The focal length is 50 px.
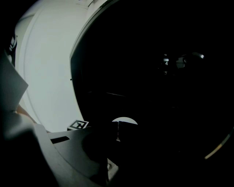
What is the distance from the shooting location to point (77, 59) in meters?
0.162

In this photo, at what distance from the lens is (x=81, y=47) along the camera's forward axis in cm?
10.1
